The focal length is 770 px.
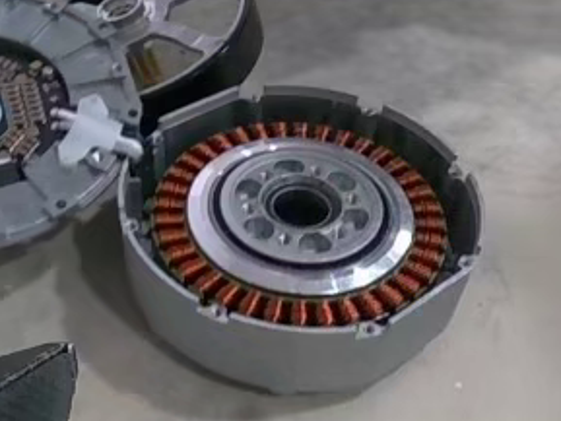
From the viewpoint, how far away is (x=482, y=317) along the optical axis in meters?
0.218

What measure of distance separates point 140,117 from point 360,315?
92mm

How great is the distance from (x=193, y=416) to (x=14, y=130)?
9.2 centimetres

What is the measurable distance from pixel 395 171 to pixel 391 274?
37 millimetres

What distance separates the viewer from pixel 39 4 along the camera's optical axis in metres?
0.236

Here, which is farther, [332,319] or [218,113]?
[218,113]

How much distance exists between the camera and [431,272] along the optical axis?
19.8 cm

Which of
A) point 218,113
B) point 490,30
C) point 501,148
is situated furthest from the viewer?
point 490,30

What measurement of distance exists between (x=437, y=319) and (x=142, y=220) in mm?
83

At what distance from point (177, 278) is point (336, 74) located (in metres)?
0.133

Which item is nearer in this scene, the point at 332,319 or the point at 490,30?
the point at 332,319

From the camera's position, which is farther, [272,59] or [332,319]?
[272,59]

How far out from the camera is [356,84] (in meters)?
0.291

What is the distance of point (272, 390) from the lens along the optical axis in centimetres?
18.9

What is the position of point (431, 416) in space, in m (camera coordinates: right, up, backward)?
(0.039, -0.053, -0.192)

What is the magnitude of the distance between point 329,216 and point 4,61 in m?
0.104

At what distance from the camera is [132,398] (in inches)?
7.37

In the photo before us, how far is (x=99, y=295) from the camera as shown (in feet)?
0.683

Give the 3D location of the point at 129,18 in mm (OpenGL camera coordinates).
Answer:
(-48, 60, -248)

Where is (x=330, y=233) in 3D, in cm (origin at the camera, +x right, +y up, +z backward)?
(1.3, -0.6, -20.1)

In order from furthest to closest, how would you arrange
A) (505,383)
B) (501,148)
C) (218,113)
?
(501,148) → (218,113) → (505,383)

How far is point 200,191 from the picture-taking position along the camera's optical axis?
0.205m

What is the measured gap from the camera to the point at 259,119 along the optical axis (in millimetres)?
234
